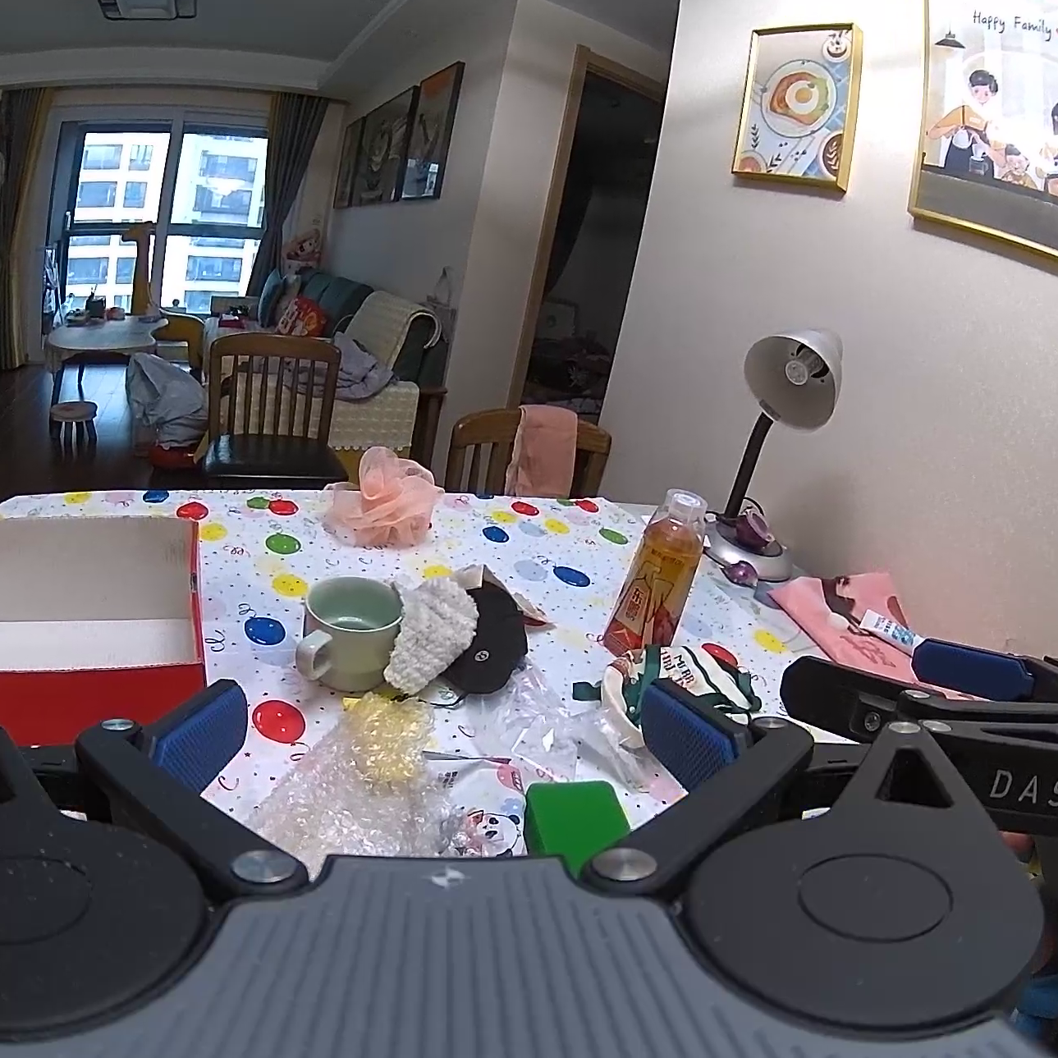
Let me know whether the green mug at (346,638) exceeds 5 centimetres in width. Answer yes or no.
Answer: yes
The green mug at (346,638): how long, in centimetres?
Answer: 10.6 centimetres, roughly.
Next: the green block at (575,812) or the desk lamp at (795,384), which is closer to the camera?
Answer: the green block
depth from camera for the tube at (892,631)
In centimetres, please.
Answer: About 74.6 centimetres.
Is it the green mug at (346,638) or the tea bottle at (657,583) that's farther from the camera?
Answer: Probably the tea bottle.
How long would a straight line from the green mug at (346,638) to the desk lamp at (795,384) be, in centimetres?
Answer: Straight line: 66.8 centimetres.
